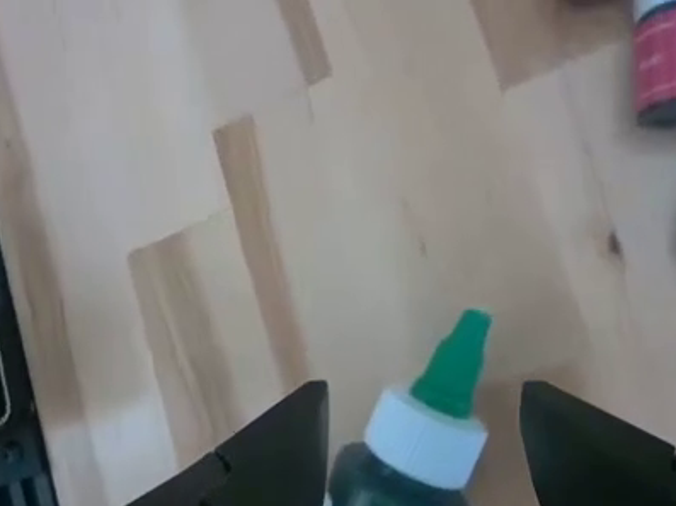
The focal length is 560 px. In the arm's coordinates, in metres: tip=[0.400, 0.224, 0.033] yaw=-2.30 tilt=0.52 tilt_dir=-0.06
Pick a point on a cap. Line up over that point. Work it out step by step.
Cap: pixel (426, 437)
Going straight down, the gripper lands at: (447, 389)
Gap right in the image ≈ -0.003 m
Gap up in the image ≈ -0.010 m
Image right, in the arm's axes = (cos(yaw), sin(yaw)) = (cos(-2.30), sin(-2.30)) = (-0.666, -0.746)
Image up, in the arm's axes = (-sin(yaw), cos(yaw)) = (0.746, -0.666)
Move = gap right * image right + gap up * image up = -0.003 * (-0.666, -0.746) + (-0.010) * (0.746, -0.666) = (-0.005, 0.009) m
Target = tip + move = (0.400, 0.224) + (-0.005, 0.009) = (0.395, 0.233) m
Distance to move = sqrt((-0.005)^2 + 0.009^2) = 0.010 m
Lined up to begin with (within 0.02 m)? 0.010 < 0.02, so yes
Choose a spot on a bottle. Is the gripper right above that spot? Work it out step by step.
Bottle: pixel (399, 476)
Going straight down, the gripper lands at: (447, 389)
Gap right in the image ≈ -0.009 m
Gap up in the image ≈ -0.019 m
Image right, in the arm's axes = (cos(yaw), sin(yaw)) = (cos(-2.30), sin(-2.30)) = (-0.666, -0.746)
Image up, in the arm's axes = (-sin(yaw), cos(yaw)) = (0.746, -0.666)
Move = gap right * image right + gap up * image up = -0.009 * (-0.666, -0.746) + (-0.019) * (0.746, -0.666) = (-0.008, 0.019) m
Target = tip + move = (0.400, 0.224) + (-0.008, 0.019) = (0.392, 0.243) m
Distance to move = sqrt((-0.008)^2 + 0.019^2) = 0.021 m
Lined up (within 0.02 m)? 0.021 >= 0.02, so no
